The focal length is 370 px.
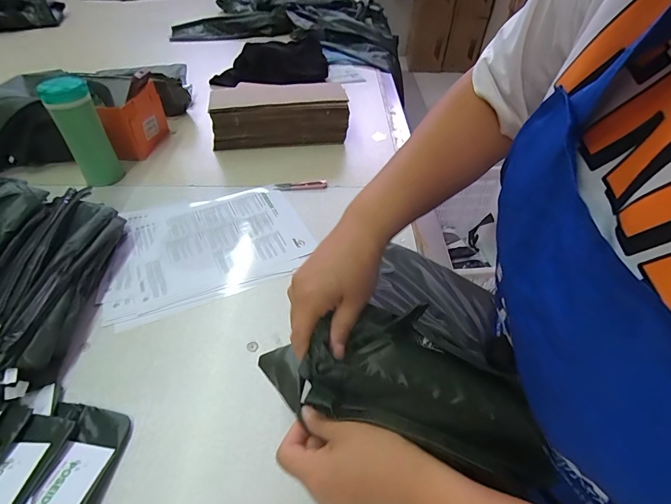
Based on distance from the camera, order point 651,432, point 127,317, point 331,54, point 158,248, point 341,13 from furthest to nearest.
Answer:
point 341,13, point 331,54, point 158,248, point 127,317, point 651,432

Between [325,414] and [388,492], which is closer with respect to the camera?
[388,492]

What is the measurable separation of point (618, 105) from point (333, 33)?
148.6 centimetres

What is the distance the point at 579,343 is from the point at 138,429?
423 mm

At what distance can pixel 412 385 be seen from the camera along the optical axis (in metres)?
0.28

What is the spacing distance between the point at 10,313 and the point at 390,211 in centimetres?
44.4

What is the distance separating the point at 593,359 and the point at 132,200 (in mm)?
721

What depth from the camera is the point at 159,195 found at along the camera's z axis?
69.2 centimetres

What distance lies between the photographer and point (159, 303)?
510mm

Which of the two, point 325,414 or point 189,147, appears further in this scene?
point 189,147

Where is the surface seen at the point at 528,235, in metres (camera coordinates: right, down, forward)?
(0.111, -0.010, 0.216)

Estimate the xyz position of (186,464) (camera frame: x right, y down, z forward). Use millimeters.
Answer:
(-156, 221, 372)

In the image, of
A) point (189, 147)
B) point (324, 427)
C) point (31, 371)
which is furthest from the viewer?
point (189, 147)

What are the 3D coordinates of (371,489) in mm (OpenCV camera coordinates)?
(25, 164, 251)

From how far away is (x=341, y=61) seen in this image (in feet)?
4.20

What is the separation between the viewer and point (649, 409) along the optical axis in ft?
0.50

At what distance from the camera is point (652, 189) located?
158 mm

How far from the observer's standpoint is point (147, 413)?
15.96 inches

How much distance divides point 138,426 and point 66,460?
6.8 cm

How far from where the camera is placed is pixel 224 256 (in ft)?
1.89

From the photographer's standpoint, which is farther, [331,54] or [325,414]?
[331,54]

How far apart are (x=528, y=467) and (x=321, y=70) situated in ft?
3.77

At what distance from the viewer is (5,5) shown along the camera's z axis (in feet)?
4.53
